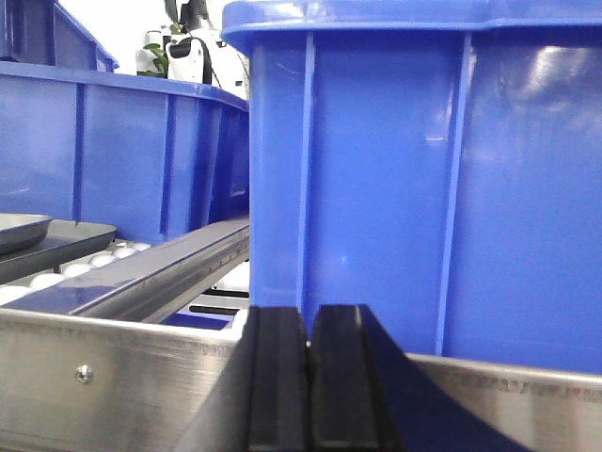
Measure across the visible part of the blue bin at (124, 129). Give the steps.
Real size ≈ 16.0 cm
Edge pixels: (114, 224), (131, 75)
Apparent size = sqrt((131 - 114)^2 + (224 - 75)^2) = 150 px
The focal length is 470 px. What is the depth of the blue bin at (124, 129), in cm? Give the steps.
Depth = focal length * real size / apparent size = 470 * 16.0 / 150 = 50.1 cm
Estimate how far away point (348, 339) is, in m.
0.098
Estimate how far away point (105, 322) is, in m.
0.199
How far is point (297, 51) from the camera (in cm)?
20.6
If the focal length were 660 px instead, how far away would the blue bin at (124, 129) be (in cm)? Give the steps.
Depth = focal length * real size / apparent size = 660 * 16.0 / 150 = 70.4 cm
